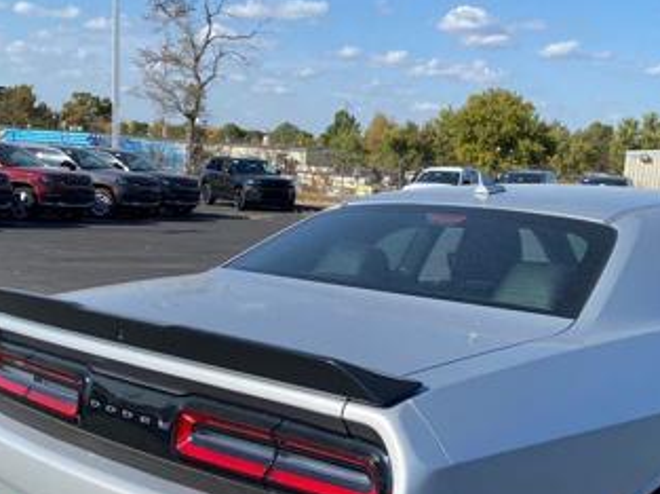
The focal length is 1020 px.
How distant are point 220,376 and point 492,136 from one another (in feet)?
181

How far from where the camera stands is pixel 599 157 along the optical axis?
73318 mm

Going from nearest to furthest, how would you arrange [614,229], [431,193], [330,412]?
[330,412] → [614,229] → [431,193]

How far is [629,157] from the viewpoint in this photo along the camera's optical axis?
54734 mm

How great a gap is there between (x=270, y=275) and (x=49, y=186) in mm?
20726

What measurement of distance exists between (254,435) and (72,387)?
0.75 m

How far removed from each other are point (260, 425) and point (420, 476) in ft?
1.47

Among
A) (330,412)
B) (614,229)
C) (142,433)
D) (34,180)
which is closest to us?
(330,412)

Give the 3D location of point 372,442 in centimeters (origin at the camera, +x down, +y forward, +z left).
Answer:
(41, 211, -9)

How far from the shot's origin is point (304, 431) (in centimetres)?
223

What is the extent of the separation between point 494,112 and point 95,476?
5550 centimetres

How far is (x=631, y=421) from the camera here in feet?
7.99

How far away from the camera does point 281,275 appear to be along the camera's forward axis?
3594mm

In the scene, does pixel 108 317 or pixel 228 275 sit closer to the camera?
pixel 108 317

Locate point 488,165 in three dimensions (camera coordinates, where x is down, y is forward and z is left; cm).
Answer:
(-447, 5622, -875)

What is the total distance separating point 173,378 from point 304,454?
438 millimetres

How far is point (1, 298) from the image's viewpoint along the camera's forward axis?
321cm

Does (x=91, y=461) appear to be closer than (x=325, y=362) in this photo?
No

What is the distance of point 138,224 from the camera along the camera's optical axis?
81.5ft

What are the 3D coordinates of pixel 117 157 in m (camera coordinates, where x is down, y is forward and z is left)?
(-2.45, 29.35, 5.86)

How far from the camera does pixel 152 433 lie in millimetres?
2516

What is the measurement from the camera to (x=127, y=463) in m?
2.53

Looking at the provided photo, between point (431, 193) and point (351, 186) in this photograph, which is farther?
point (351, 186)
